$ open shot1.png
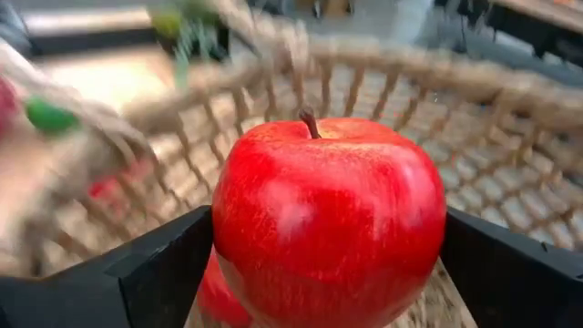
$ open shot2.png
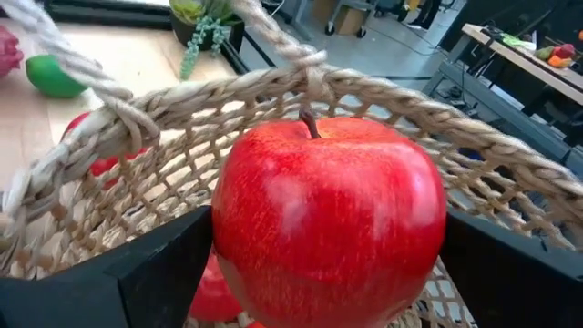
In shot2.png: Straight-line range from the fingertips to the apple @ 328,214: 36 mm.
